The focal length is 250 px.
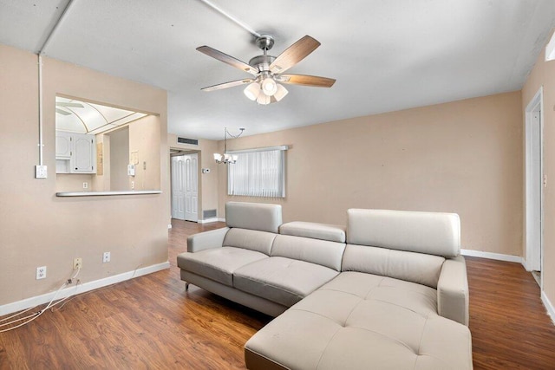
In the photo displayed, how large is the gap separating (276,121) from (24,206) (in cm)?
406

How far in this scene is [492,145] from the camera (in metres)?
3.71

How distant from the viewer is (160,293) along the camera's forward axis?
2.72 metres

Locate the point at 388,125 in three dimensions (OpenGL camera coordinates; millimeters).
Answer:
(2022, 1086, -4562)

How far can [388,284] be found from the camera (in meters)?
1.87

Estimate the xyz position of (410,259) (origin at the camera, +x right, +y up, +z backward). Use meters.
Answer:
(1.05, -0.59, -1.99)

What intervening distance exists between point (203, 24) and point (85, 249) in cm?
263

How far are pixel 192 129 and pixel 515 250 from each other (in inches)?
248

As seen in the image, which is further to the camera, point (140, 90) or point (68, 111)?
point (68, 111)

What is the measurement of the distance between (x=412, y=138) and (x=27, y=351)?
5219 millimetres

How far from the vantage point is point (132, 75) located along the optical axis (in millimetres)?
2969

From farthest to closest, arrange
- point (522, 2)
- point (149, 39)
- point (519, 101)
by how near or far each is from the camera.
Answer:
point (519, 101) > point (149, 39) > point (522, 2)

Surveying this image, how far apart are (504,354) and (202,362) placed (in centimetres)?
204

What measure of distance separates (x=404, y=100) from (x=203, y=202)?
5.54 meters

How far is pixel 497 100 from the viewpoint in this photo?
3.67m

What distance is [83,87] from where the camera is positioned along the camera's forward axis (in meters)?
2.76

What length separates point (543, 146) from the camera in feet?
8.20

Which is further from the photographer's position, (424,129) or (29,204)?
(424,129)

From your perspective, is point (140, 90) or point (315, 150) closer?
point (140, 90)

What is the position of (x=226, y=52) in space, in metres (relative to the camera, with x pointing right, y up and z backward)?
(-0.50, 1.30, -2.46)

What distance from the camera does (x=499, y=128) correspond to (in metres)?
3.66

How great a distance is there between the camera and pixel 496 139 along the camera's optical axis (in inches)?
145

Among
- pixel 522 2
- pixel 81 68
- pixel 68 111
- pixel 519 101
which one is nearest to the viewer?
pixel 522 2
